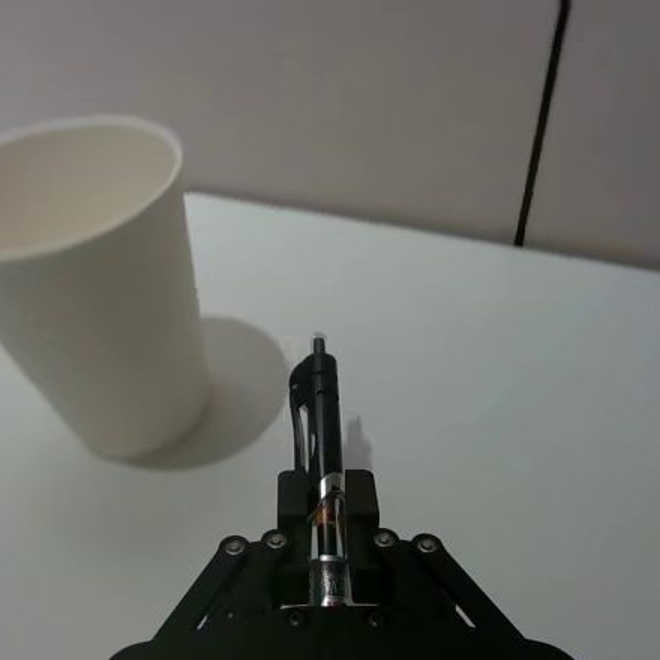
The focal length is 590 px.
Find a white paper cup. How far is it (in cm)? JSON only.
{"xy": [53, 225], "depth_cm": 23.1}
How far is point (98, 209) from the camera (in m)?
0.23
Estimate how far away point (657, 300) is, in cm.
28.6
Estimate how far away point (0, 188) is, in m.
0.22
